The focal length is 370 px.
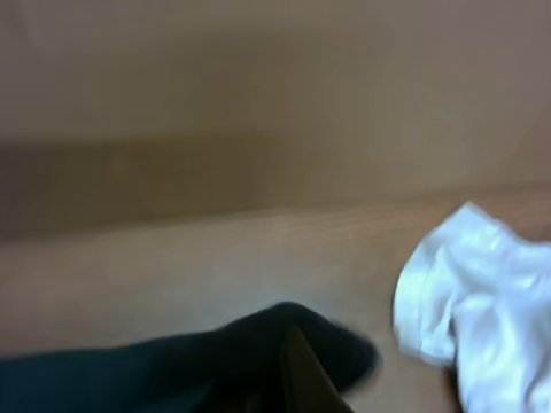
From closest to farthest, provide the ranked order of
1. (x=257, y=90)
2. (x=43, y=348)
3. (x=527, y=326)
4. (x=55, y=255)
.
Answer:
(x=257, y=90) → (x=527, y=326) → (x=43, y=348) → (x=55, y=255)

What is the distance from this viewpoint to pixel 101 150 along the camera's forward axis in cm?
31.1

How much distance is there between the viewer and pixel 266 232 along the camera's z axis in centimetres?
44.3

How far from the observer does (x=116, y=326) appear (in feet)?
1.282

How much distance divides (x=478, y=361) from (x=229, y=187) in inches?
11.34

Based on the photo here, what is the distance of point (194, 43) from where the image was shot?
8.95 inches

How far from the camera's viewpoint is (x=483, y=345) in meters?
0.345

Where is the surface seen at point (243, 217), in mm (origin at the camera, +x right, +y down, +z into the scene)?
(-38, 13, 450)

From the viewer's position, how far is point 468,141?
37.2 cm

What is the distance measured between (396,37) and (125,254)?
1.161 feet

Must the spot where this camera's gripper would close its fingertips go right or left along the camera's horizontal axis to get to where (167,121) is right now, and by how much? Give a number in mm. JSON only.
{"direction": "left", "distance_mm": 83}

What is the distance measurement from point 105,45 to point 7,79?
7.1cm

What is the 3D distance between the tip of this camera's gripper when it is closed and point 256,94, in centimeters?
21.6

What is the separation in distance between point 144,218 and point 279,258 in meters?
0.165

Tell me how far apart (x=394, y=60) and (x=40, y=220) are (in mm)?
388

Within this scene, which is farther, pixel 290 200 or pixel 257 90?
pixel 290 200

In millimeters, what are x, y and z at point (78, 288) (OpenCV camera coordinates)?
(-218, 91, 408)

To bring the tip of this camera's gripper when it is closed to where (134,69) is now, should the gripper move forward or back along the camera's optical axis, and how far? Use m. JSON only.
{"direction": "forward", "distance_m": 0.144}

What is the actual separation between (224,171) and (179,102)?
0.102m

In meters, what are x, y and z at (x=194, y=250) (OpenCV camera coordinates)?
(-0.094, 0.051, 0.431)

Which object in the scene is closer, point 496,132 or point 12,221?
point 496,132

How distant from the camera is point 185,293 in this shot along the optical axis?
408mm

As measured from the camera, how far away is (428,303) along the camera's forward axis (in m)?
0.388

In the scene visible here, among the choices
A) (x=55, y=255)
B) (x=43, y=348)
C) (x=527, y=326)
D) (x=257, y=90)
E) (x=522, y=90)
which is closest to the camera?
(x=257, y=90)

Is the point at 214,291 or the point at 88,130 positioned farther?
the point at 214,291

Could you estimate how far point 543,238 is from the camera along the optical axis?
17.52 inches

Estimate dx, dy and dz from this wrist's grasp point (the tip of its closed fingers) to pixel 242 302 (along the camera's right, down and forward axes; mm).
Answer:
(-35, 70, 310)
